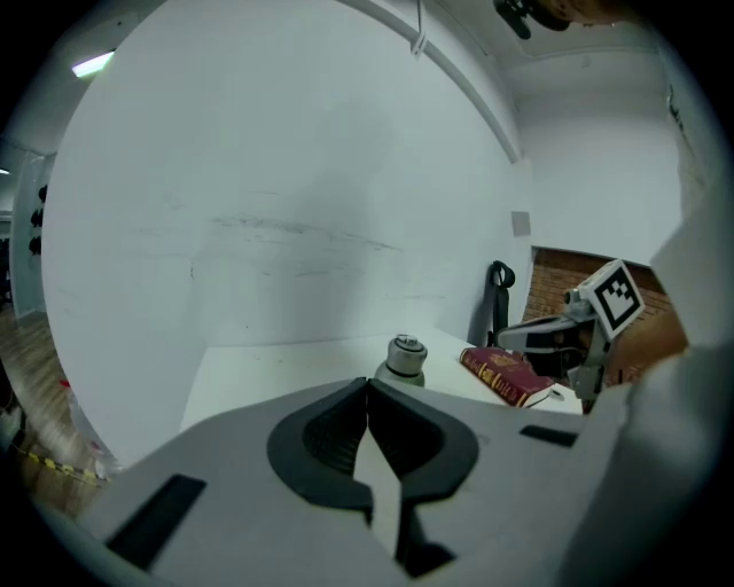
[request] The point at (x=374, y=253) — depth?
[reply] 496 millimetres
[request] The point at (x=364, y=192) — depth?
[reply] 435 millimetres
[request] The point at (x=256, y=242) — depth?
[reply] 329 millimetres
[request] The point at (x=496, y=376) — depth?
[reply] 330 millimetres
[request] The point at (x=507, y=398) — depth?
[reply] 283 millimetres
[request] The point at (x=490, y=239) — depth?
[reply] 927 millimetres
